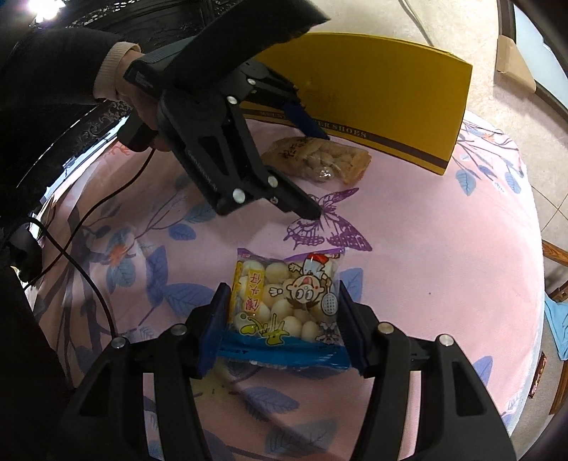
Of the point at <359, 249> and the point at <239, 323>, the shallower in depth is the point at <239, 323>.
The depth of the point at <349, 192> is 17.4 cm.
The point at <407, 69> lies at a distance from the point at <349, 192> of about 12.4 cm.
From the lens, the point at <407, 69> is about 11.9 cm away.
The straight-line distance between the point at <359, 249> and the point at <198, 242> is 12.1 cm.
